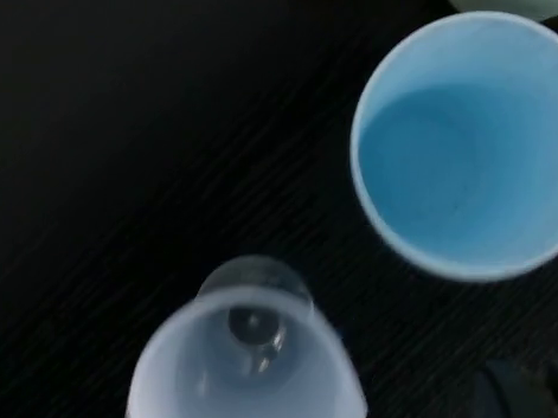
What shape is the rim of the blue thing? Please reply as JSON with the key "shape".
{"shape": "round"}
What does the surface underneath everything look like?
It is a very dark, nearly black surface with a faint wood-like grain.
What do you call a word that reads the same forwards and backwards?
It is called a palindrome.
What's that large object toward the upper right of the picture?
It is a light blue cup, seen from above.
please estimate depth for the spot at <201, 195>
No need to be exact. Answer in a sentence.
Its depth is about 12 inches.
